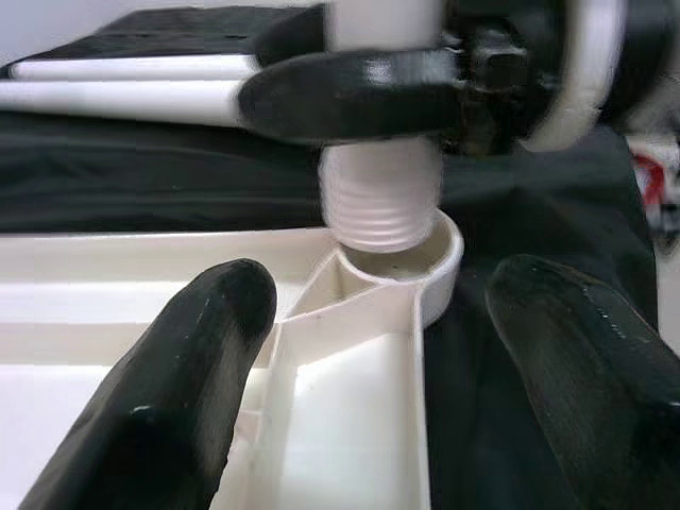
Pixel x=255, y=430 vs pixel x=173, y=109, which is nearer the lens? pixel x=255, y=430
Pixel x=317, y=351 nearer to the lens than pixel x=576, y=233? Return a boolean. True
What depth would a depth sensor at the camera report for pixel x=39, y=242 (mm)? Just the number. 220
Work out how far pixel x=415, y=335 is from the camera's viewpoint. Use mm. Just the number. 172
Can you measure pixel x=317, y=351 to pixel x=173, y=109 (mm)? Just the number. 253
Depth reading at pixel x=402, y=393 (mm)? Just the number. 164
